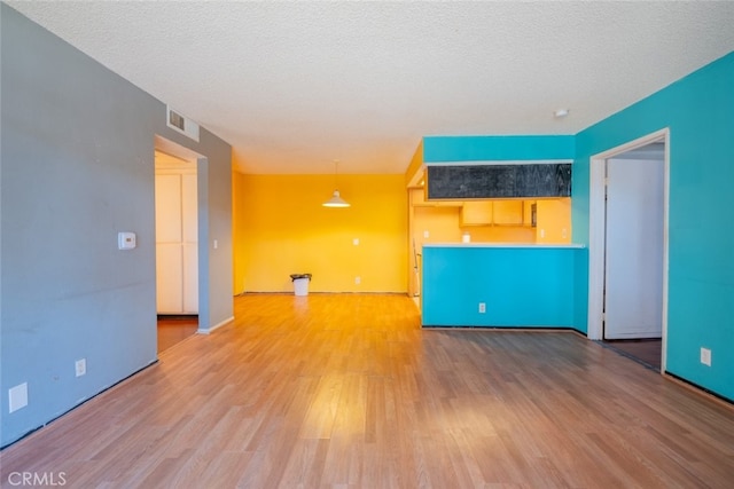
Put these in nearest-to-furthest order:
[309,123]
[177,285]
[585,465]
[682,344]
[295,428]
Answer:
1. [585,465]
2. [295,428]
3. [682,344]
4. [309,123]
5. [177,285]

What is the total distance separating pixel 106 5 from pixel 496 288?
437cm

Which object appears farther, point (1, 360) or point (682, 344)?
point (682, 344)

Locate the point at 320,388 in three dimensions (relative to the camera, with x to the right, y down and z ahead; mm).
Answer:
(-360, 1119, 2592)

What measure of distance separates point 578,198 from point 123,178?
478cm

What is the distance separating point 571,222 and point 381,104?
9.46 ft

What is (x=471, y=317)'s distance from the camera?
14.2 feet

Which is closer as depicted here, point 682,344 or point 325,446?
point 325,446

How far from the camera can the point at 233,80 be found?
2721mm

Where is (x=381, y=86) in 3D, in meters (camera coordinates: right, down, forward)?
(0.12, -1.32, 2.80)

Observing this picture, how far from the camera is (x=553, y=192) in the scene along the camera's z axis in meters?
4.29

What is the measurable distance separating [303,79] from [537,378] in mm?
3109

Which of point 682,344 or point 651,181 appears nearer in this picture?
point 682,344

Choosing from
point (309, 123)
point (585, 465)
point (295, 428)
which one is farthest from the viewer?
point (309, 123)

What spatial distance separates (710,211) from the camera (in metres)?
2.48

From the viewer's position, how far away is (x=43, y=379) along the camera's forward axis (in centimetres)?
206

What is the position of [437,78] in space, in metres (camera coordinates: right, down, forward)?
(0.56, -1.33, 2.67)

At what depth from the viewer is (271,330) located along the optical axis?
14.0ft

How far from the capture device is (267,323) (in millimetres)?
4598

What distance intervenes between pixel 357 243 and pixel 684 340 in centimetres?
521

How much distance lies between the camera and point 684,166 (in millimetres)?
2693

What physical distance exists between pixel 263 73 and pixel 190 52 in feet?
1.64

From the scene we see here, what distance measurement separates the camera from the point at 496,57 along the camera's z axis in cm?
237
